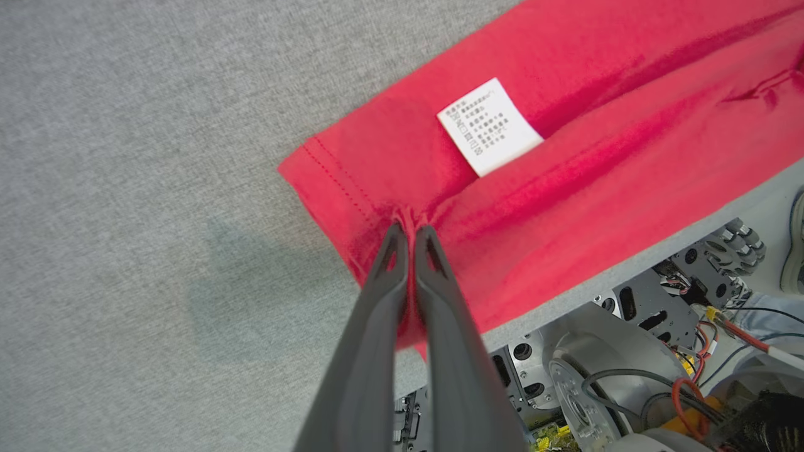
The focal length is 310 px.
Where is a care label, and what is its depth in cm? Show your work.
Location: (489, 125)
Edges: (467, 94), (511, 160)
Size in the image = √((511 - 467)² + (160 - 94)²) = 79 px
Actual size ≈ 3.4 cm
Distance = focal length · actual size / size in the image = 310 · 3.4 / 79 = 13.3 cm
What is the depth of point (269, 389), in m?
0.153
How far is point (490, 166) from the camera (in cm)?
13.1
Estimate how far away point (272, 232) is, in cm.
13.1
